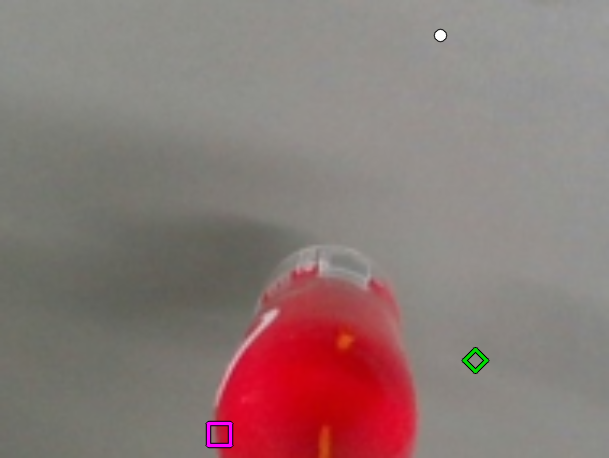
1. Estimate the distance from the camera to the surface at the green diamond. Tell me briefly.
It's roughly 44 centimetres from the lens.
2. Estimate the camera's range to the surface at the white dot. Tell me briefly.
39 centimetres.
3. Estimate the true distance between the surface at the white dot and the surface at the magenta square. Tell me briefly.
27 centimetres
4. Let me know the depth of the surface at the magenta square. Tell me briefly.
Roughly 18 centimetres from the viewpoint.
